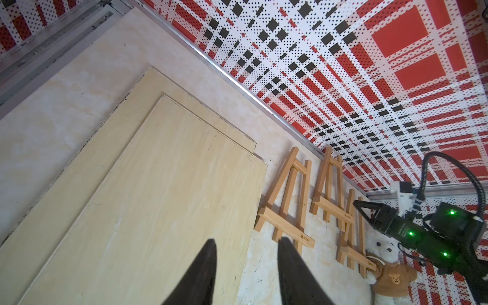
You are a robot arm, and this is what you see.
you're the gripper. is the pale plywood board at <178, 193> less than 66 centimetres from your fingertips?
=> Yep.
